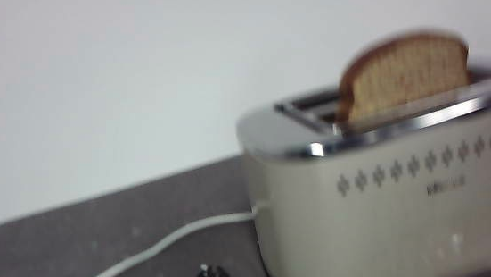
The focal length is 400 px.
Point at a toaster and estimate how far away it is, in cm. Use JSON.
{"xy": [372, 218], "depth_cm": 30.5}
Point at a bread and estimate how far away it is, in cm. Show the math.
Position in the image: (414, 66)
Endpoints: (340, 90), (467, 50)
Size in pixels = √((467 − 340)² + (90 − 50)²) = 133 px
Real size ≈ 10.2 cm
Distance = focal length × real size / size in pixels = 400 × 10.2 / 133 = 30.7 cm
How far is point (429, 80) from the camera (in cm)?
30.7
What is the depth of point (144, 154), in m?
0.808
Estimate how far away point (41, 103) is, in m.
0.733
